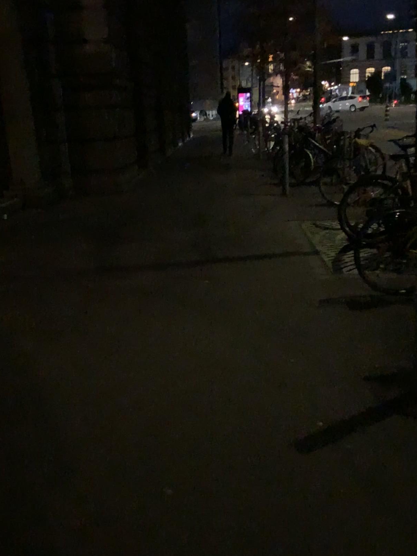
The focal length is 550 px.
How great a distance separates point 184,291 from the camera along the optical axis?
4.32 metres

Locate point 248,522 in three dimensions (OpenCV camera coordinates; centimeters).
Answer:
(14, 86, 197)

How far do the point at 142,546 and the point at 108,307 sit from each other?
2308 millimetres

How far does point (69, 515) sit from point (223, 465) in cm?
63

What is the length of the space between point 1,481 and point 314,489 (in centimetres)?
123

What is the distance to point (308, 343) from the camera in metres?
3.40

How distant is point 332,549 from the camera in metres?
1.85

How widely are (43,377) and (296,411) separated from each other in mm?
1382

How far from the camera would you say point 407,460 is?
2283mm

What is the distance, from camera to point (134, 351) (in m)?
3.32

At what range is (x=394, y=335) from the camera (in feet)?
11.5

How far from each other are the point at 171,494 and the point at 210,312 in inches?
73.8

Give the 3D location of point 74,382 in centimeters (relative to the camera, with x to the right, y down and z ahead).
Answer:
(-72, 56, 298)

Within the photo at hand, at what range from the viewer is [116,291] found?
435cm

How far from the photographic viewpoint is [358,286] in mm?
4430

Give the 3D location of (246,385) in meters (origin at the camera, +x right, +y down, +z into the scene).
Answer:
(0.20, 0.56, 2.92)

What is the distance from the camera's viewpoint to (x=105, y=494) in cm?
213
